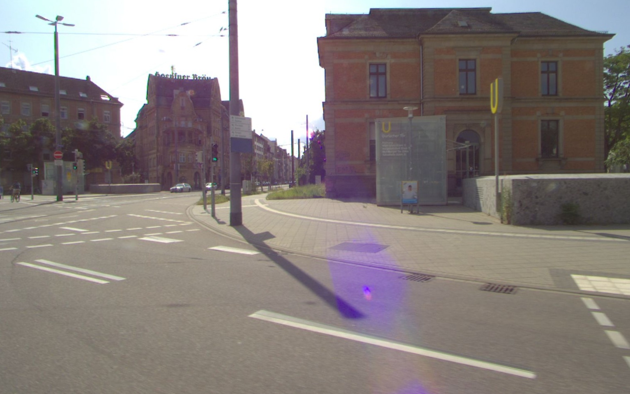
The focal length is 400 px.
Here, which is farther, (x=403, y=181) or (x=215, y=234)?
(x=403, y=181)

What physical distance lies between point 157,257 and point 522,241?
829 cm

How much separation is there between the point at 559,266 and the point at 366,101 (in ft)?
74.2

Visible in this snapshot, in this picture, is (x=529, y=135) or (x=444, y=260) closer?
(x=444, y=260)

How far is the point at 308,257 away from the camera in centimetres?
879

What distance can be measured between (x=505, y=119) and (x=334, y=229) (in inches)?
808

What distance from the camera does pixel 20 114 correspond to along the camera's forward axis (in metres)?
66.5

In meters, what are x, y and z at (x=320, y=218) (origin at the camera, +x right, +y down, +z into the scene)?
(0.23, 0.79, 15.46)

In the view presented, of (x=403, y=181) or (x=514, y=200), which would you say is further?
(x=403, y=181)

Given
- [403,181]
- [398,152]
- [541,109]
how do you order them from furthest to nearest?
[541,109] > [398,152] > [403,181]

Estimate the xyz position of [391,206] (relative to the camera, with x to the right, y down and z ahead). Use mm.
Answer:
(3799, 426, 19860)

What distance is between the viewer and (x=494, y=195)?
13.7 m

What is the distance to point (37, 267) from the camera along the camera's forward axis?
7.54 metres

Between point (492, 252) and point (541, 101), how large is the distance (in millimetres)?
24187

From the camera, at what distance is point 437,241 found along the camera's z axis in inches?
388

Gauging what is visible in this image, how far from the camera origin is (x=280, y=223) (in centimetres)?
1444

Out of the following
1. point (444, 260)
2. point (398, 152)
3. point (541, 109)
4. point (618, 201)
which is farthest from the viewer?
point (541, 109)

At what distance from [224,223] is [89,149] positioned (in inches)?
2348

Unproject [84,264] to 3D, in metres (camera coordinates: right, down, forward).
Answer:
(-4.38, 1.23, 7.91)

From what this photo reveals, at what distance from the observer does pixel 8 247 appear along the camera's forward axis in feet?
32.0

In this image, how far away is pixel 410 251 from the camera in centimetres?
890

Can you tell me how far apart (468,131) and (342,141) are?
8868 mm

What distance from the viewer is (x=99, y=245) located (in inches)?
407
